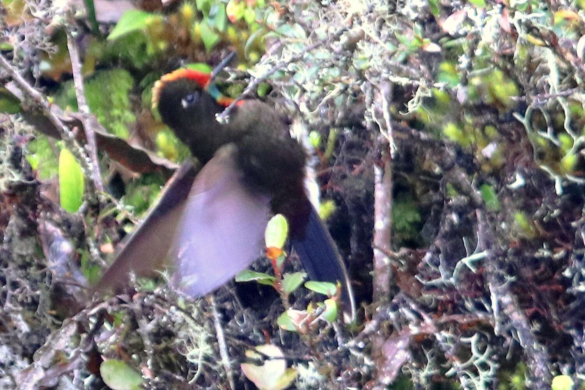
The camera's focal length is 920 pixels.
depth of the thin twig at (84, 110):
0.345 metres
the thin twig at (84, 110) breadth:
0.004 metres
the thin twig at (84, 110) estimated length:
0.063 metres
